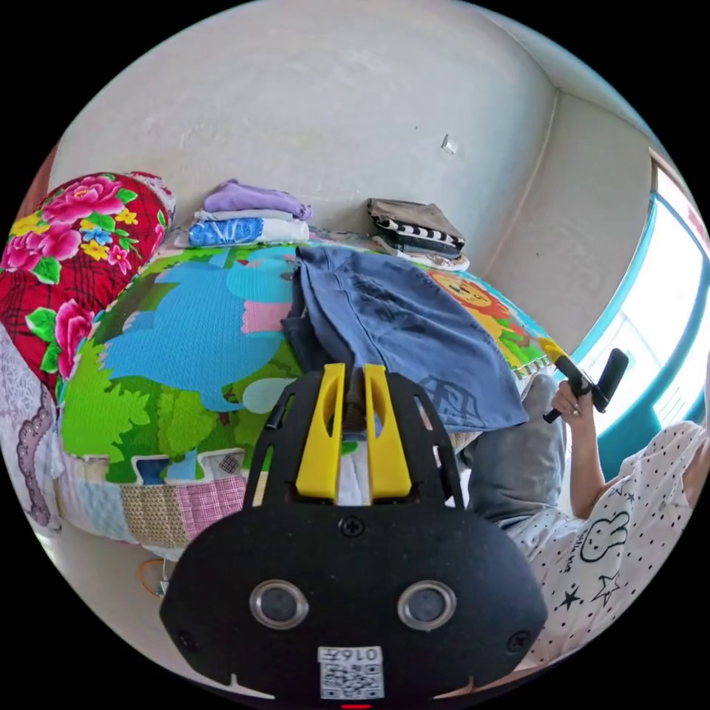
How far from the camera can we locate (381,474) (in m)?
0.064

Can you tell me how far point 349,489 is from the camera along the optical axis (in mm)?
218

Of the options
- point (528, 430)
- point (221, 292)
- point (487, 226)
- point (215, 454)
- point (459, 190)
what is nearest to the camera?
point (215, 454)

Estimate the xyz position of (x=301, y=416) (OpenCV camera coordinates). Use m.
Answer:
(-0.025, 0.023, 0.085)

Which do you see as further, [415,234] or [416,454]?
[415,234]

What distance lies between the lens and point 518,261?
4.664ft

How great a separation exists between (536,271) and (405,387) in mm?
2069

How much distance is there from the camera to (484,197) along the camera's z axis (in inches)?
42.86

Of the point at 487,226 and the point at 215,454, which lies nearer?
the point at 215,454

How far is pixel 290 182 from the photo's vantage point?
720 mm

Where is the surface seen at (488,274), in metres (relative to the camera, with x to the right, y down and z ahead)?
(1.275, -0.860, 1.716)

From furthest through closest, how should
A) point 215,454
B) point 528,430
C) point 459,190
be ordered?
1. point 459,190
2. point 528,430
3. point 215,454

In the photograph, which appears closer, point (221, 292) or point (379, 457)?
point (379, 457)

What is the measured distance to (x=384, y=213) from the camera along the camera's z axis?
775 millimetres

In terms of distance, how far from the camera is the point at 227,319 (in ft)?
0.958

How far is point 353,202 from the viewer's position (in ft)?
2.989

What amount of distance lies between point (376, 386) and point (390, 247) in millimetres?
954

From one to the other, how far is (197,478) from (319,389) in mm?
167

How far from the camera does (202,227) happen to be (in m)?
0.440

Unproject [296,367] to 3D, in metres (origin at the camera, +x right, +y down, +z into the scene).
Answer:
(-0.083, 0.009, 0.267)

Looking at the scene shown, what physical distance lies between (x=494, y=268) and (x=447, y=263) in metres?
1.207

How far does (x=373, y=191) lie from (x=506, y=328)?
3.117ft

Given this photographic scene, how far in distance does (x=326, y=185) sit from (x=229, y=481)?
116.2 cm
